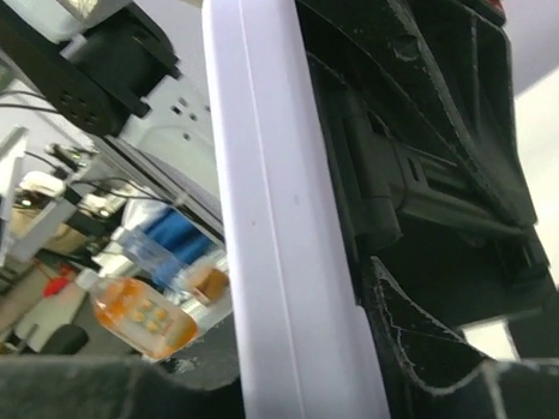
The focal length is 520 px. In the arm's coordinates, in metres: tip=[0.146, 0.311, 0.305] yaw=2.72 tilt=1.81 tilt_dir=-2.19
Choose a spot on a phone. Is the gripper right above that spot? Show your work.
Phone: at (292, 255)
Where the gripper would land: below the picture
Offset right in the picture ≈ 0.028 m
Offset up in the picture ≈ -0.060 m (measured parallel to the ground, though from here the point appears above the landing spot)
Picture right, in the arm's axes = (cos(yaw), sin(yaw)) = (cos(2.72), sin(2.72)) = (-0.912, 0.409)
Picture up, in the arm's axes = (-sin(yaw), cos(yaw)) = (-0.409, -0.912)
Move = offset right × picture right + offset up × picture up = 0.028 × (-0.912, 0.409) + (-0.060) × (-0.409, -0.912) = (-0.001, 0.066) m
New position = tip + move = (0.146, 0.311) + (-0.001, 0.066) = (0.145, 0.377) m
Distance to move = √((-0.001)² + 0.066²) = 0.066 m
Lined up (within 0.02 m)? 0.066 ≥ 0.02, so no
